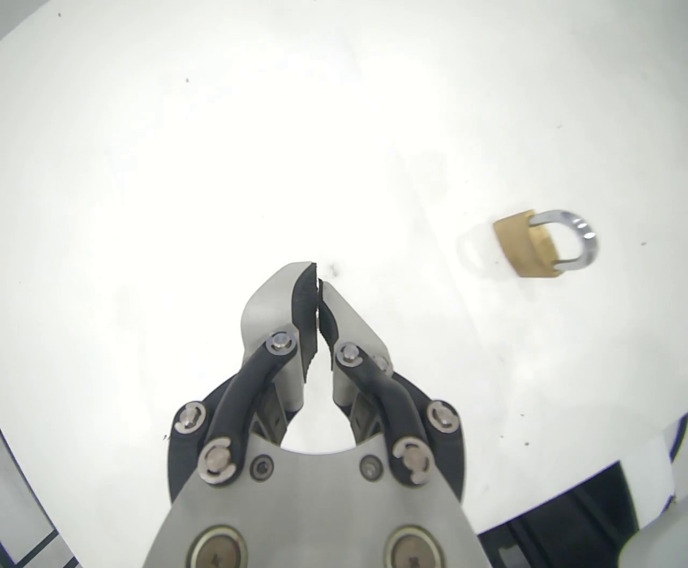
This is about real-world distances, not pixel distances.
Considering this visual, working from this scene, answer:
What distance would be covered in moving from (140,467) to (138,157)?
10.07 inches

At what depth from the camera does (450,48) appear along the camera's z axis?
180mm

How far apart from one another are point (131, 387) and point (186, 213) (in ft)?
0.488

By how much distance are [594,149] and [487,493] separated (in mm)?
282

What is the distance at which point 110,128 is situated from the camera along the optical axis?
19.3 centimetres

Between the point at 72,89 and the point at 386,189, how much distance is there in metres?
0.276

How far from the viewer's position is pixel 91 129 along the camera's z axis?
0.635ft

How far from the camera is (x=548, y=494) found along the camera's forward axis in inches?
7.50

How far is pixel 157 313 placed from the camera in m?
0.199

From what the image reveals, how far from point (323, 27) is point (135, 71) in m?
0.153

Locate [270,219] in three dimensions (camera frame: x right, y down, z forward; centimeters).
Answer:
(-4.1, -5.1, 19.1)

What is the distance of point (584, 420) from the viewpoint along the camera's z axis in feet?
0.614

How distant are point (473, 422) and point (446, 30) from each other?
0.297 metres

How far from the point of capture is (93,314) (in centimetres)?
20.2

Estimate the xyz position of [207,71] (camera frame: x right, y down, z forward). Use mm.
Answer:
(-90, -165, 188)

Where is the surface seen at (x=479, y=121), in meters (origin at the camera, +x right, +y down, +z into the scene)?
(0.114, -0.122, 0.182)

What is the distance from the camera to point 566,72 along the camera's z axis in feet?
0.584

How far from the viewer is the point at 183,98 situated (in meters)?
0.189
